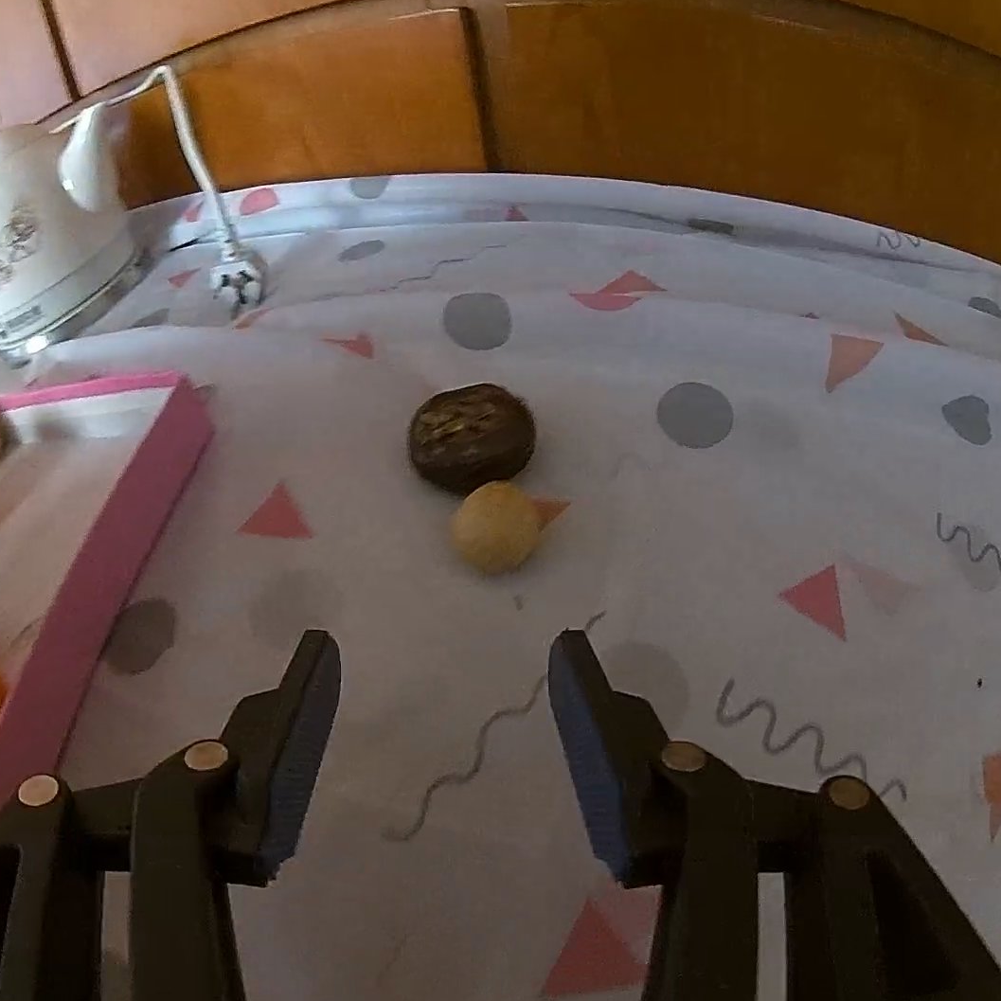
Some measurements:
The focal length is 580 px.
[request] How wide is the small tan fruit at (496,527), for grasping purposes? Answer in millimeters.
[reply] About 26 mm.
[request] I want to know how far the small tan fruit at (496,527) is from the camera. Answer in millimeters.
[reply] 168 mm or so.
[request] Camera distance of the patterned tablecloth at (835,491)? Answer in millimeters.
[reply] Somewhere near 176 mm.
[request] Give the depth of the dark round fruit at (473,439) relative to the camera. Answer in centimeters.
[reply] Around 18.9 cm.
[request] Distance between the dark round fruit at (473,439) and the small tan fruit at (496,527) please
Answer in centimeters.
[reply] Straight line: 3.5 cm.
